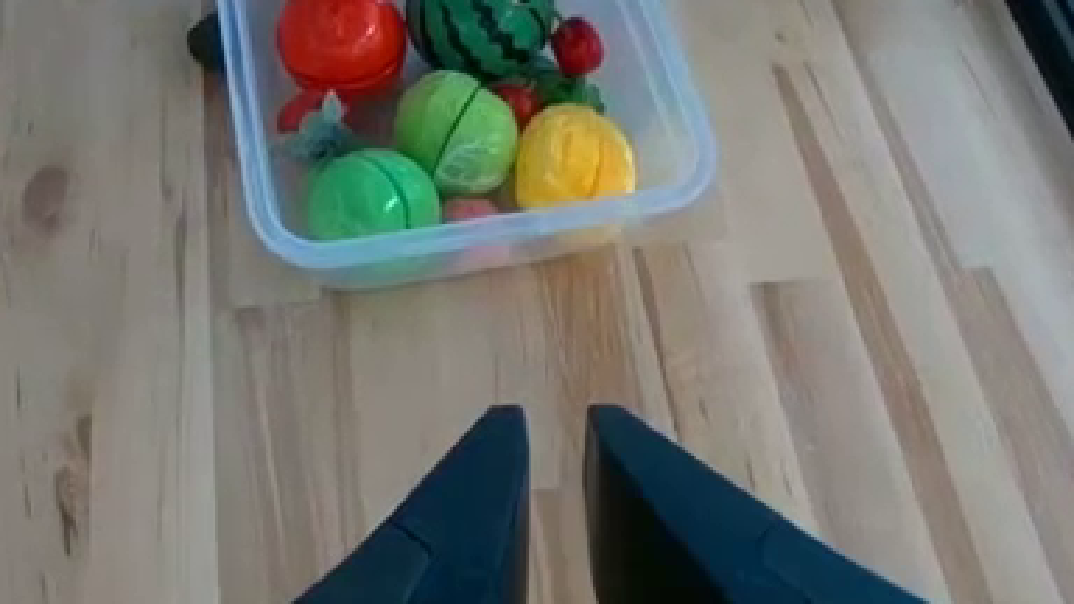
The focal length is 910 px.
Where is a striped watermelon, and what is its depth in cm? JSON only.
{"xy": [479, 9], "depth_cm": 37.9}
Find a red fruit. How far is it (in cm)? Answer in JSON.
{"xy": [571, 37], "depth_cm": 40.1}
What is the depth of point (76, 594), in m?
0.326
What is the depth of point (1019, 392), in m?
0.394
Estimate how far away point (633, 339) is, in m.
0.390
